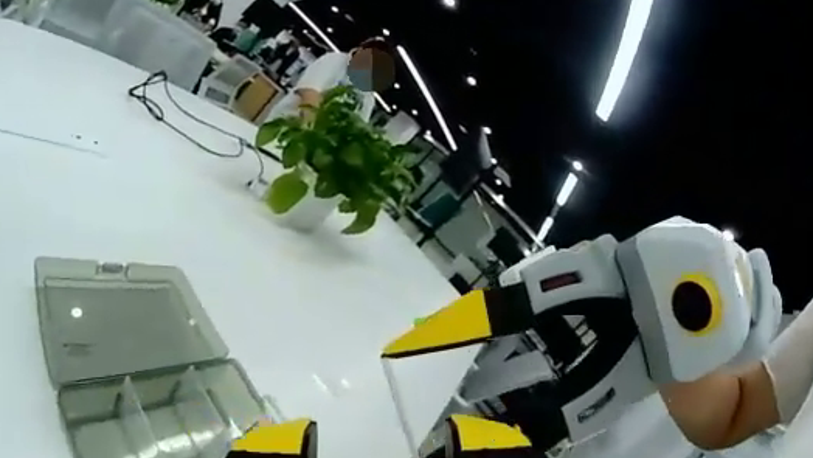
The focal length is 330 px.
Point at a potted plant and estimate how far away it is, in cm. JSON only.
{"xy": [342, 165], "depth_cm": 60.4}
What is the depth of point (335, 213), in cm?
105.2
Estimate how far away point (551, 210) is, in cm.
495.8
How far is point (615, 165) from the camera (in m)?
2.96
